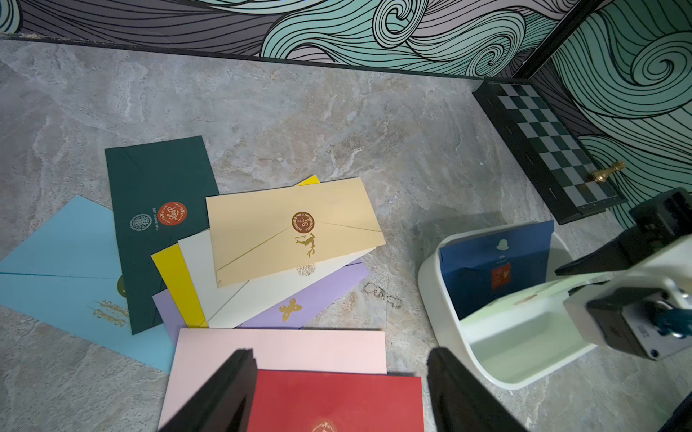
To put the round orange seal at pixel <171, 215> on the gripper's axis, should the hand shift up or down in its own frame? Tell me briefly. Go down.
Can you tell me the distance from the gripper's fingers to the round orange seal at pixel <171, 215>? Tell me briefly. My estimate: 11.3 inches.
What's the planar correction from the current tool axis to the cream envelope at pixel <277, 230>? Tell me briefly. You'd move 3.3 inches to the left and 2.6 inches down.
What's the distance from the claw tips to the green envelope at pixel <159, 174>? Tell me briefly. Estimated at 12.9 inches.
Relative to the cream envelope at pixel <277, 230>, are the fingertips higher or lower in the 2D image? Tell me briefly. In the 2D image, the fingertips appear lower than the cream envelope at pixel <277, 230>.
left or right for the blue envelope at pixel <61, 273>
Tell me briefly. Left, judging by the image.
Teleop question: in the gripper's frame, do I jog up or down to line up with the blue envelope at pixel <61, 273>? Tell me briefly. It's down in the gripper's frame.
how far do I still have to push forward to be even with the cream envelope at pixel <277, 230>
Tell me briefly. 8.5 inches along the approach axis.
